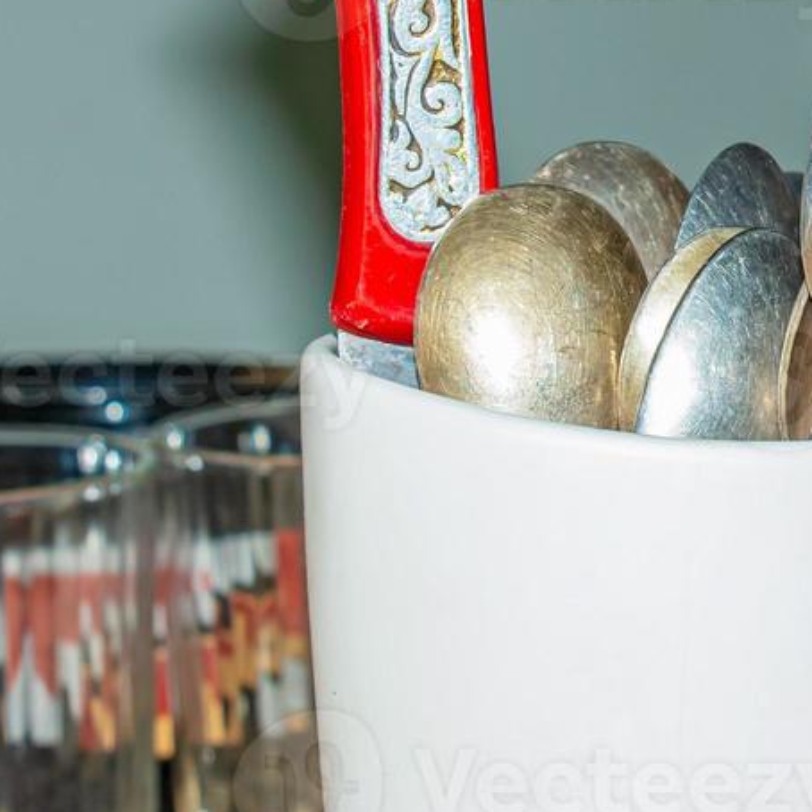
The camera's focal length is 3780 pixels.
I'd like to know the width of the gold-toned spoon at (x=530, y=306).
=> 2.9 cm
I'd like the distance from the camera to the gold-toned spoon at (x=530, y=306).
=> 47.5 cm
